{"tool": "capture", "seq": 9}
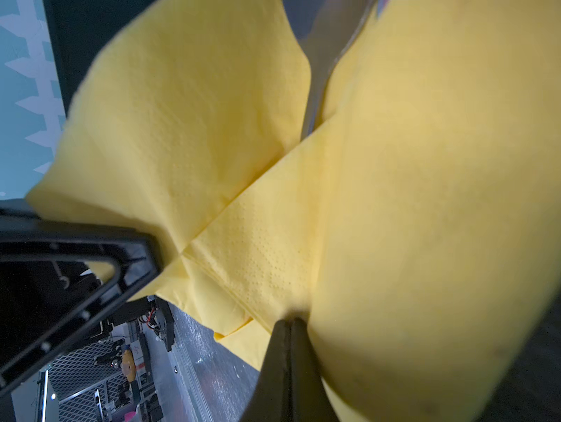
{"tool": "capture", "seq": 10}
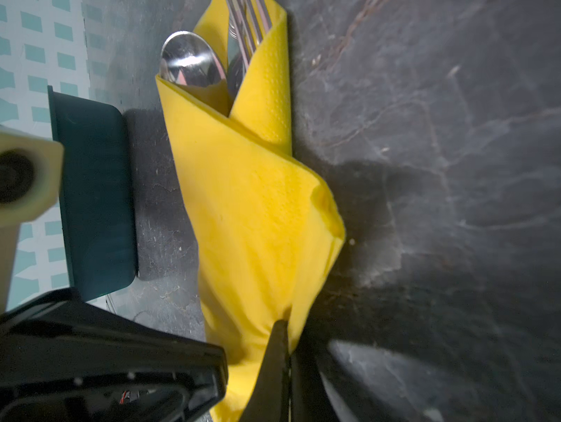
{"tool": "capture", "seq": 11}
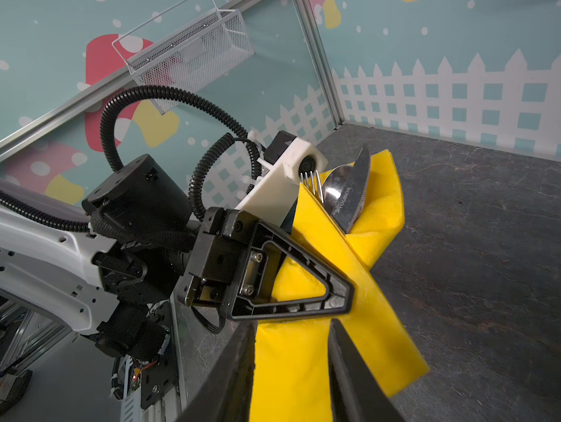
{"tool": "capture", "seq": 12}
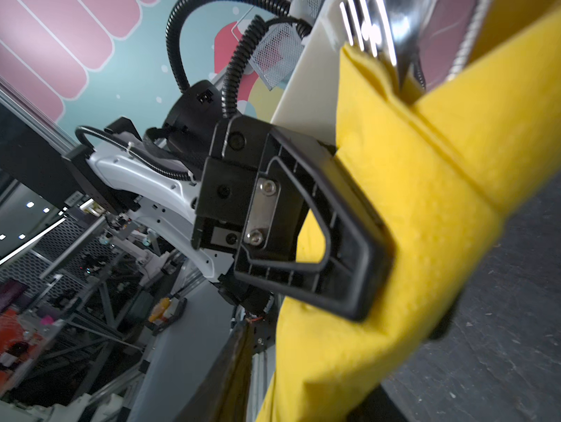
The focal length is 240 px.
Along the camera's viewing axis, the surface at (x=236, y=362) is 7cm out.
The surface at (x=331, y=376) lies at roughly 5cm from the camera.
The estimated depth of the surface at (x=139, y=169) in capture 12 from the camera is 30cm.
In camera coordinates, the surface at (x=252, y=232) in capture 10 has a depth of 10cm.
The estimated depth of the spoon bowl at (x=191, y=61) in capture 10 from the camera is 12cm.
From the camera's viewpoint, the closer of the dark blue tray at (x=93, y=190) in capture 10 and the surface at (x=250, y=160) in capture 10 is the surface at (x=250, y=160) in capture 10.
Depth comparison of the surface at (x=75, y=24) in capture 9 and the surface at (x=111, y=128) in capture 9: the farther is the surface at (x=75, y=24) in capture 9.
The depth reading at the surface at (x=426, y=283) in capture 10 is 6cm.
